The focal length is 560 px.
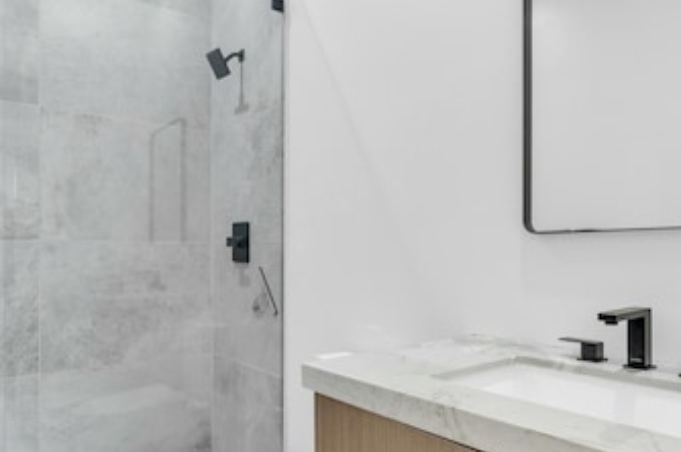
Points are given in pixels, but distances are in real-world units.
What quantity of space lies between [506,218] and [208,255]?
1502mm

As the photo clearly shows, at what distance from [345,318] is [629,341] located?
3.21 ft

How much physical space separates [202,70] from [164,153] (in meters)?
0.41

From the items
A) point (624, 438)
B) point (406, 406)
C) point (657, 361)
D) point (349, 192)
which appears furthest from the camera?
point (349, 192)

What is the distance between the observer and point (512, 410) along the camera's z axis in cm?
77

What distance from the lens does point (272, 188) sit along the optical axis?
2.22 metres

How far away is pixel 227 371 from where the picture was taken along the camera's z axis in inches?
95.5

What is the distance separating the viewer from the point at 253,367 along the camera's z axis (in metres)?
2.30

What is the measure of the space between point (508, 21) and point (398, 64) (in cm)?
38

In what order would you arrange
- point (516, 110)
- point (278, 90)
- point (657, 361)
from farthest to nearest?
point (278, 90) > point (516, 110) > point (657, 361)

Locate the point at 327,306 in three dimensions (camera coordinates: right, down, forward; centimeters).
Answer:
(-4, 29, 195)

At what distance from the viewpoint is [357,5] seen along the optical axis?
1.86 metres

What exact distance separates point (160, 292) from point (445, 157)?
1491mm

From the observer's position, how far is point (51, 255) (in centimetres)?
227

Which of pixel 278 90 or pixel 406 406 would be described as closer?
pixel 406 406

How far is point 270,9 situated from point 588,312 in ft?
5.62

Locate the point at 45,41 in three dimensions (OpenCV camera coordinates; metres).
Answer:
(-1.16, -0.72, 2.29)

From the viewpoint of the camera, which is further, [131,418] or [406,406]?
[131,418]

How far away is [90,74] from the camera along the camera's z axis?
2353 millimetres

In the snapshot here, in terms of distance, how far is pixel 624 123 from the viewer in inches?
45.9

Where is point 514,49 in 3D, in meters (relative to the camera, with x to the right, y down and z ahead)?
(0.42, -0.42, 1.36)

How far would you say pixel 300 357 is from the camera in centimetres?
208
